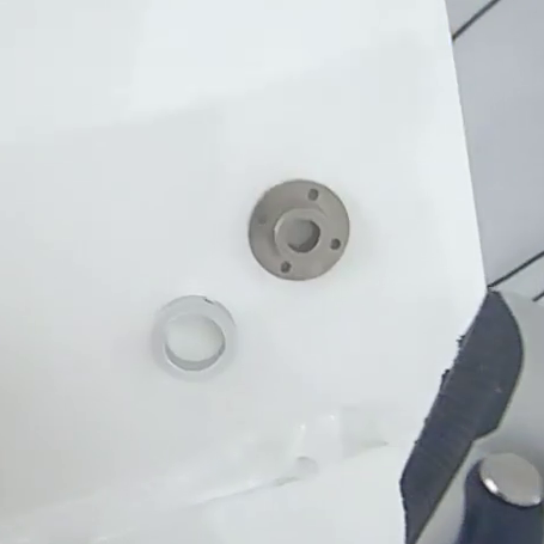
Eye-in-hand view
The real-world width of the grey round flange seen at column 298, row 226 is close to 5.5 cm.
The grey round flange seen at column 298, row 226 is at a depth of 31.1 cm.
